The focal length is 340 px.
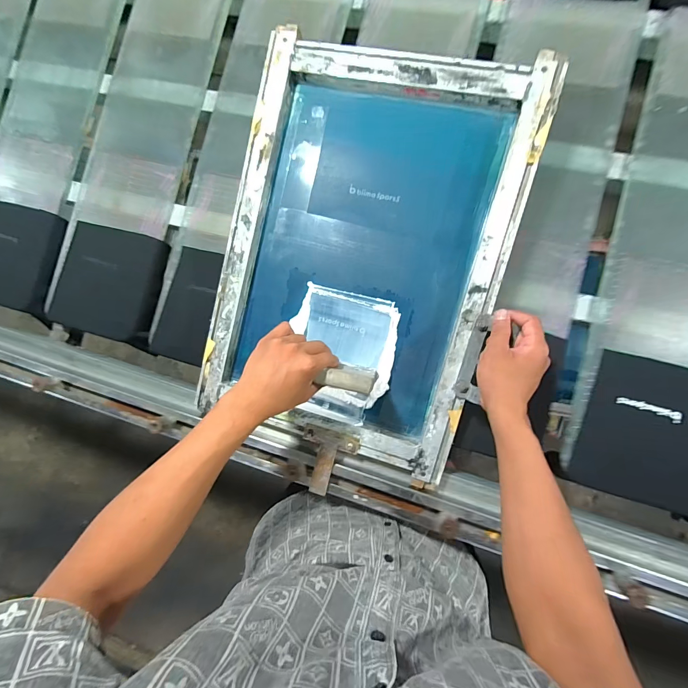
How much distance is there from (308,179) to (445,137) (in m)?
0.20

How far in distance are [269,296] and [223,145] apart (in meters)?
0.30

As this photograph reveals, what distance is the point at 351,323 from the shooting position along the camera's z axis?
1.717 ft

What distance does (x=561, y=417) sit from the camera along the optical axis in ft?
1.67

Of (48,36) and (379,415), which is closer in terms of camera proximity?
(379,415)

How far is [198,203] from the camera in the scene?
1.979 feet

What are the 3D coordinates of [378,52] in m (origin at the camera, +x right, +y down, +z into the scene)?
(0.046, -0.405, 0.473)

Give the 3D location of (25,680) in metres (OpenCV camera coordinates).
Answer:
(-0.189, 0.199, 0.199)

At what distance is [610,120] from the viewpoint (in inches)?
20.86

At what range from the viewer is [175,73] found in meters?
0.63

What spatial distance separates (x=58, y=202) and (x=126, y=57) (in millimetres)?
311

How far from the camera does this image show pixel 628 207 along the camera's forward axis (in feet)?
1.69

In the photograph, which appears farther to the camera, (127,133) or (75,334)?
(75,334)

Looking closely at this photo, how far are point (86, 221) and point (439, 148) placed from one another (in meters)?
0.64

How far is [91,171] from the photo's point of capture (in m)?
0.64

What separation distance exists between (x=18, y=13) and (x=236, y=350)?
2.834 feet

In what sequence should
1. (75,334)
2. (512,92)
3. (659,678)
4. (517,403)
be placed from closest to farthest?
(517,403), (512,92), (75,334), (659,678)

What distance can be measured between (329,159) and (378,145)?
0.07m

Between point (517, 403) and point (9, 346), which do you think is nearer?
point (517, 403)

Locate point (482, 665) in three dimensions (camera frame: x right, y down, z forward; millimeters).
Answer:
(108, 251, 268)

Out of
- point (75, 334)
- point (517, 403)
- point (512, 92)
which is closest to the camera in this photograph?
point (517, 403)

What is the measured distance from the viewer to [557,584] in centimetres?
31.2

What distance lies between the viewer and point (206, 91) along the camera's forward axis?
622 millimetres
